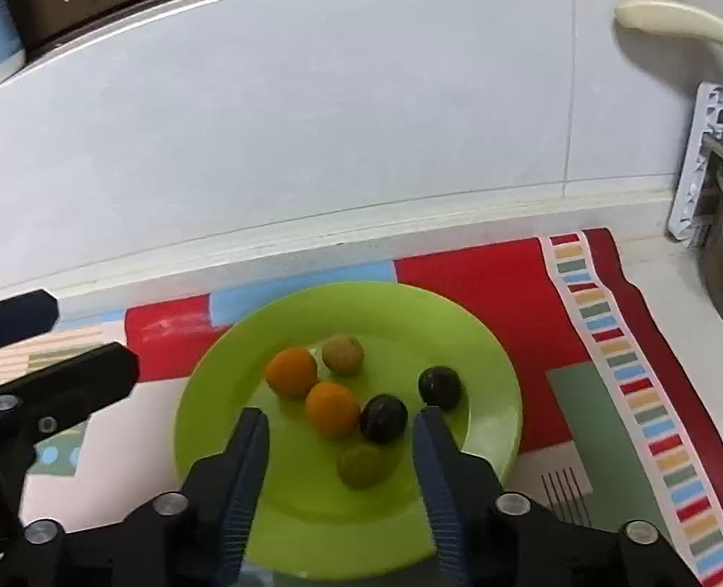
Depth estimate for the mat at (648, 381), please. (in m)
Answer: 0.264 metres
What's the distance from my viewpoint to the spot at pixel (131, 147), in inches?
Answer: 11.5 inches
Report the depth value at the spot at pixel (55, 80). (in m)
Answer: 0.243 metres
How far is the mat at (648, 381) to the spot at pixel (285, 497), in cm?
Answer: 25.3 centimetres
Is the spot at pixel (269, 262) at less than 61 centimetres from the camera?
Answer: Yes
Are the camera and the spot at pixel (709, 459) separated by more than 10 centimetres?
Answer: Yes
